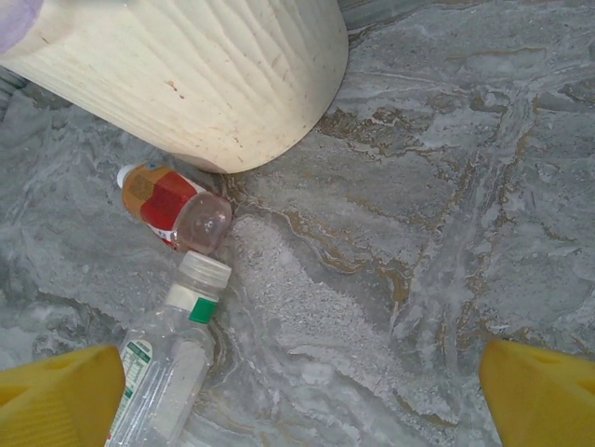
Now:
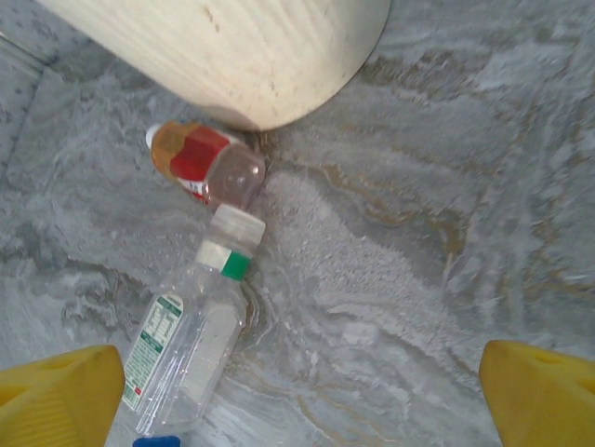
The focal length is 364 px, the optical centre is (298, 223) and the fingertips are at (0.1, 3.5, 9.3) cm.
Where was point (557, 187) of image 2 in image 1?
[486, 244]
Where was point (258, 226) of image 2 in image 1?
[224, 272]
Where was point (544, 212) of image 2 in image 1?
[475, 267]
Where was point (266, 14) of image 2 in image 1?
[227, 84]
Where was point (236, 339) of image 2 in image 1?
[204, 378]
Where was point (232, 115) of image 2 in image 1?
[200, 161]
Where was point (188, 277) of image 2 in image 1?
[158, 320]
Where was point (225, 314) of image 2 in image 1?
[192, 357]
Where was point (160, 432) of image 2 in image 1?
out of view
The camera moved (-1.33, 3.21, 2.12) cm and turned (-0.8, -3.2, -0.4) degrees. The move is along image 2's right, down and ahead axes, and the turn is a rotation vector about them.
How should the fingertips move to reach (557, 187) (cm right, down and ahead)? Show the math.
In image 1: (486, 244)
Lens distortion: small
Without the rotation = (486, 244) rotated by (0.8, 3.2, 0.4) degrees = (512, 241)
Parallax in y = 241 - 187 = 54 px
Pixels from centre = 241 - 223 = 18 px
Depth = (focal length * move down - pixels from centre * move ahead) / parallax = (364 * 3.21 - 18 * 2.12) / 54 = (1168.44 - 38.16) / 54 = 1130.28 / 54 = 20.9 cm
Right of the camera = (x - centre x) * depth / focal length = (557 - 298) * 20.9 / 364 = 14.9 cm
Down from the camera = (y - centre y) * depth / focal length = (187 - 223) * 20.9 / 364 = -2.1 cm
From the fingertips = (right, down, depth) - fingertips = (14.9, -2.1, 20.9) - (0.1, 3.5, 9.3) = (14.8, -5.6, 11.6) cm
Between the fingers? no
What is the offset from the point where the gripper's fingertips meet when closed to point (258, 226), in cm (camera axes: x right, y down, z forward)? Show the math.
In image 1: (224, 272)
Lens distortion: small
Without the rotation = (224, 272) rotated by (0.8, 3.2, 0.4) degrees = (245, 266)
Parallax in y = 266 - 226 = 40 px
Pixels from centre = 266 - 223 = 43 px
Depth = (focal length * move down - pixels from centre * move ahead) / parallax = (364 * 3.21 - 43 * 2.12) / 40 = (1168.44 - 91.16) / 40 = 1077.28 / 40 = 26.9 cm
Right of the camera = (x - centre x) * depth / focal length = (258 - 298) * 26.9 / 364 = -3.0 cm
Down from the camera = (y - centre y) * depth / focal length = (226 - 223) * 26.9 / 364 = 0.2 cm
From the fingertips = (right, down, depth) - fingertips = (-3.0, 0.2, 26.9) - (0.1, 3.5, 9.3) = (-3.1, -3.3, 17.6) cm
Between the fingers? no
